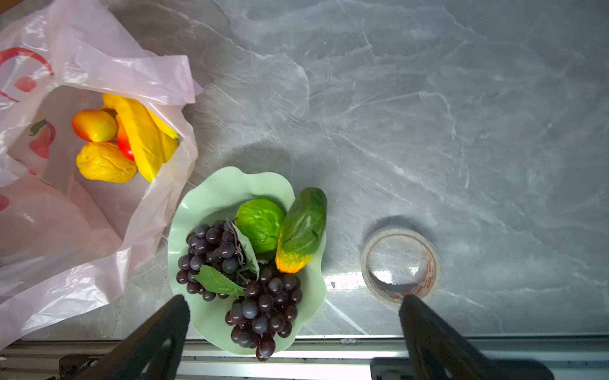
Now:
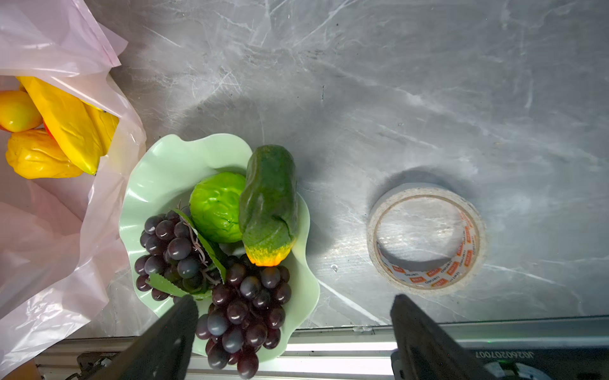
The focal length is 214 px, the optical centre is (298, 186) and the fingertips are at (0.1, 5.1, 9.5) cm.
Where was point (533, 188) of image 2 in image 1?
[470, 239]
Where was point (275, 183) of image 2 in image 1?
[318, 210]
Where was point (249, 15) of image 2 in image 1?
[294, 96]
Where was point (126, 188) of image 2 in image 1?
[179, 198]
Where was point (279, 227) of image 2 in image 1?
[313, 239]
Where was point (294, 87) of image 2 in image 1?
[319, 147]
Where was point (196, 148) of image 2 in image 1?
[250, 179]
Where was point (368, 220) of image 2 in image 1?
[362, 248]
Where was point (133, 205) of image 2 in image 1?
[183, 212]
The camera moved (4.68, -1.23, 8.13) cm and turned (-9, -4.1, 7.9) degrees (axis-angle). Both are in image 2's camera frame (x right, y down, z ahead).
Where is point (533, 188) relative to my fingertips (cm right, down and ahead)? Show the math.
Match in image 1: (470, 239)
Lens distortion: small
With the camera's turn undone = (470, 239) rotated by (9, 4.1, -7.9) degrees = (497, 181)
Shift in x = 497 − 533 = -36 px
Pixels from centre = 497 − 298 = 199 px
Depth = (focal length × move right − pixels from centre × move ahead) / shift = (214 × 4.68 − 199 × 8.13) / (-36) = (1001.52 − 1617.87) / (-36) = -616.35 / (-36) = 17.1 cm
Right of the camera = (x − centre x) × depth / focal length = (533 − 298) × 17.1 / 214 = 18.8 cm
Down from the camera = (y − centre y) × depth / focal length = (188 − 186) × 17.1 / 214 = 0.2 cm
Offset = (right, down, depth) − fingertips = (18.8, 0.2, 17.1) − (0.1, 5.1, 9.5) = (18.7, -4.9, 7.6) cm
Between the fingers? no
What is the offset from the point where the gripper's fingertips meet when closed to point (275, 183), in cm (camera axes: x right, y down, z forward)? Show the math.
Match in image 1: (318, 210)
Lens distortion: small
With the camera's turn undone = (318, 210) rotated by (9, 4.1, -7.9) degrees = (334, 172)
Shift in x = 334 − 275 = 59 px
Pixels from centre = 334 − 298 = 36 px
Depth = (focal length × move right − pixels from centre × move ahead) / shift = (214 × 4.68 − 36 × 8.13) / 59 = (1001.52 − 292.68) / 59 = 708.84 / 59 = 12.0 cm
Right of the camera = (x − centre x) × depth / focal length = (275 − 298) × 12.0 / 214 = -1.3 cm
Down from the camera = (y − centre y) × depth / focal length = (183 − 186) × 12.0 / 214 = -0.2 cm
Offset = (right, down, depth) − fingertips = (-1.3, -0.2, 12.0) − (0.1, 5.1, 9.5) = (-1.4, -5.3, 2.5) cm
Between the fingers? no
